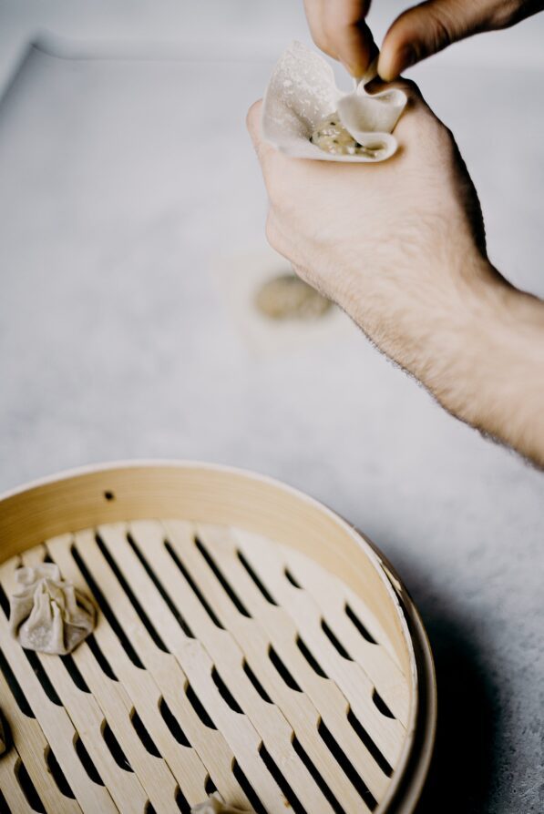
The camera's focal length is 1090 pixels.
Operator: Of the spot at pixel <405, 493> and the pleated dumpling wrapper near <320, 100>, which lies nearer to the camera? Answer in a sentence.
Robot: Comparing the spot at pixel <405, 493> with the pleated dumpling wrapper near <320, 100>, the nearer to the camera is the pleated dumpling wrapper near <320, 100>.
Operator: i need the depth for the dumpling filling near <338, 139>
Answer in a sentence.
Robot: Judging by eye, the dumpling filling near <338, 139> is 49.2cm from the camera.
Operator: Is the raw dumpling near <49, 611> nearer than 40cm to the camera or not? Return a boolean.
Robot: false
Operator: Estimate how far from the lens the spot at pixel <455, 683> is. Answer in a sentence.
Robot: In camera coordinates, the spot at pixel <455, 683> has a depth of 58.9cm.
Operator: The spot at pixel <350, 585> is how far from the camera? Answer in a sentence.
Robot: The spot at pixel <350, 585> is at a depth of 56.3cm.
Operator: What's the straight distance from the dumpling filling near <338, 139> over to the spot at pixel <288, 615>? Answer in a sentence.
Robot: The Euclidean distance from the dumpling filling near <338, 139> to the spot at pixel <288, 615> measures 23.8cm.
